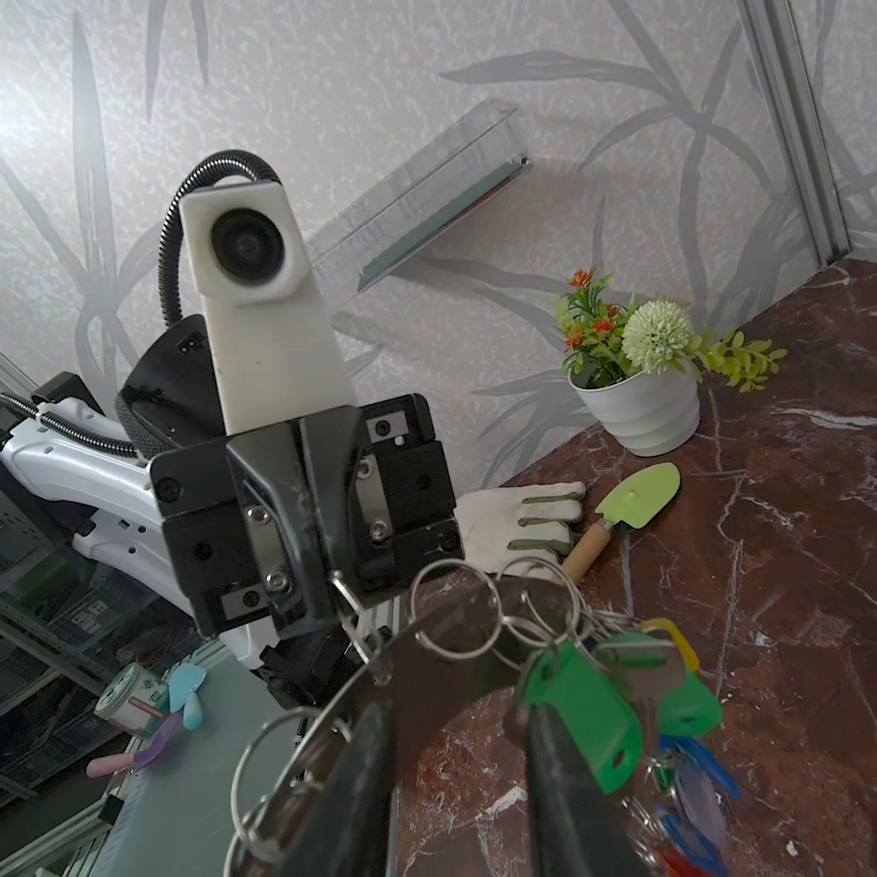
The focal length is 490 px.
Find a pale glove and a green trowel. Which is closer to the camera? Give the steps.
Pale glove: at (512, 522), depth ~ 62.8 cm
Green trowel: at (639, 498), depth ~ 53.7 cm
Compare the depths: 53.7 < 62.8
Closer to the camera: green trowel
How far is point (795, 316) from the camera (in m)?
0.603
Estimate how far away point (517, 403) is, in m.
0.771
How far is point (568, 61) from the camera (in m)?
0.587
